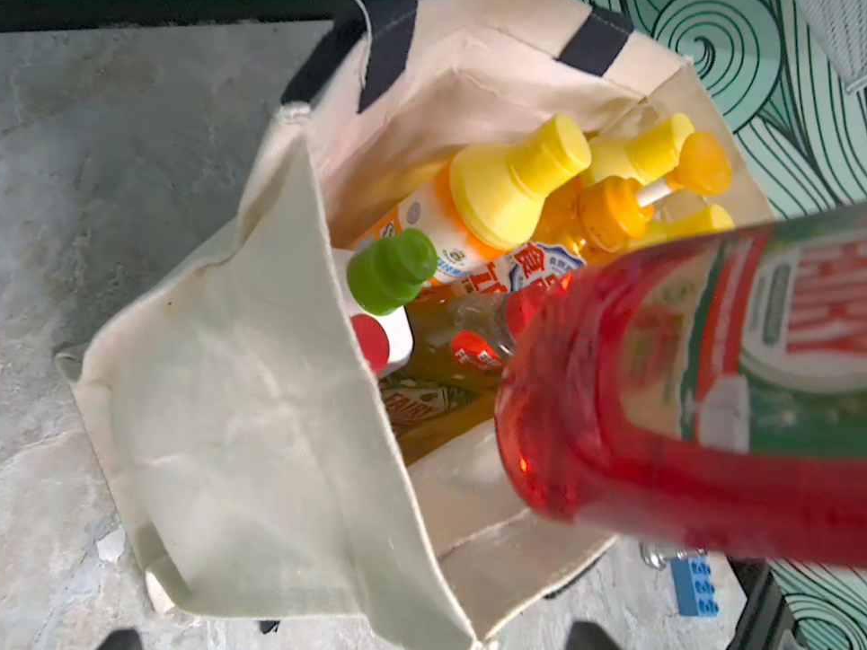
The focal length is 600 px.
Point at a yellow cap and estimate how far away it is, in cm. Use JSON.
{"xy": [505, 180], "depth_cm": 29.9}
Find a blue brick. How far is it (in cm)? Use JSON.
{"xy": [691, 573], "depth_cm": 58.8}
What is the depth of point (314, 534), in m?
0.211
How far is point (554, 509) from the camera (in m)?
0.180
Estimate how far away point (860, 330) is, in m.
0.121
